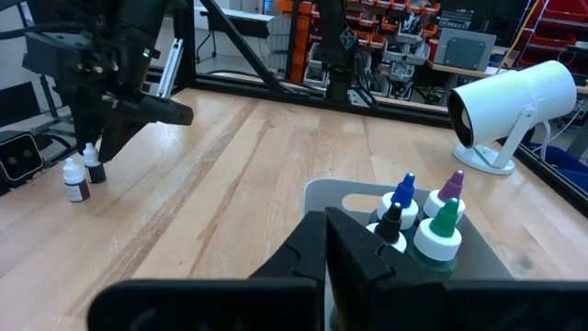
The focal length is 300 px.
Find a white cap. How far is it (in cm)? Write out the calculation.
Pixel: (74, 177)
Edge pixels: (71, 158), (75, 184)
Size in the image = sqrt((75 - 71)^2 + (184 - 158)^2) = 26 px
True size ≈ 2.7 cm
Distance = focal length * true size / size in the image = 300 * 2.7 / 26 = 31.2 cm
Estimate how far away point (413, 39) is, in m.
1.97
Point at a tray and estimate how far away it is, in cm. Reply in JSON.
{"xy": [480, 266], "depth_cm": 22.5}
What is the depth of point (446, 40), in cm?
199.5
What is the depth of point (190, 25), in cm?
64.7
